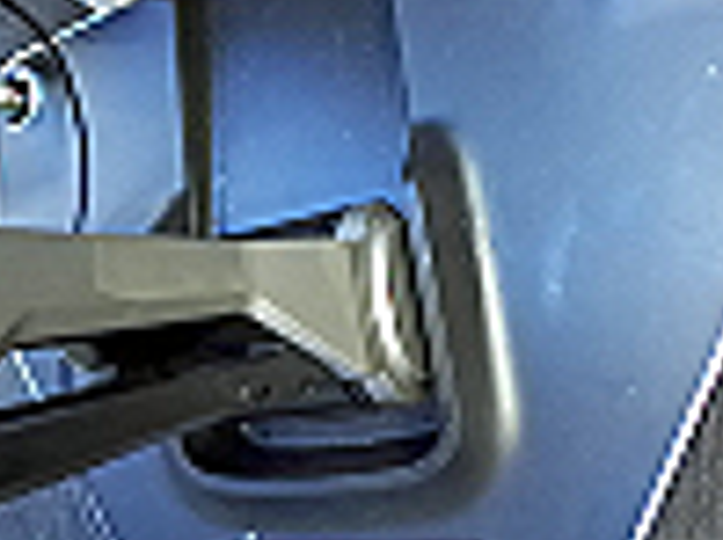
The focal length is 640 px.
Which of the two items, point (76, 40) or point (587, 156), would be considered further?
point (76, 40)

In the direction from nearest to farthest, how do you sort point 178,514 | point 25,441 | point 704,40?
point 25,441, point 704,40, point 178,514

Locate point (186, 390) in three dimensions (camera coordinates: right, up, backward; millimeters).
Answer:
(-71, -49, -258)

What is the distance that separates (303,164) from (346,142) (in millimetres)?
40

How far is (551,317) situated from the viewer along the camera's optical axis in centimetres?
39.9

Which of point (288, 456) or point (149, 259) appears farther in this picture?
point (288, 456)

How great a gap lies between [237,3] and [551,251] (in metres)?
0.371

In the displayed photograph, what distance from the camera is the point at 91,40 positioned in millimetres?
580

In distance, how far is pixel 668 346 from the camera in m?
0.373

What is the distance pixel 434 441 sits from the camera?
0.431 meters

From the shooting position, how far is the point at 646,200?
38.4cm

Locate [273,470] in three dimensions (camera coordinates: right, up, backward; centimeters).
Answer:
(-6.3, -14.5, -46.1)

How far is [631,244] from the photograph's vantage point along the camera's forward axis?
385 millimetres

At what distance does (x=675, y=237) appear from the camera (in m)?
0.376

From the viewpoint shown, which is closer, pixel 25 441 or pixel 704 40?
pixel 25 441

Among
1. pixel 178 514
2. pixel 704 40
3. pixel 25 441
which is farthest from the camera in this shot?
pixel 178 514

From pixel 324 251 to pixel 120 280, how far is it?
0.139 metres

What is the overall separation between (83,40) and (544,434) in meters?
0.519

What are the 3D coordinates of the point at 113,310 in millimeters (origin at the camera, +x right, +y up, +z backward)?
(-87, -14, -222)

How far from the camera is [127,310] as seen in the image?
0.229 m

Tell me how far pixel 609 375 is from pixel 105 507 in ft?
1.430

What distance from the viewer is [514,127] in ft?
1.375

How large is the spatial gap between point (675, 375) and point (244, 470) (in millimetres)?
300
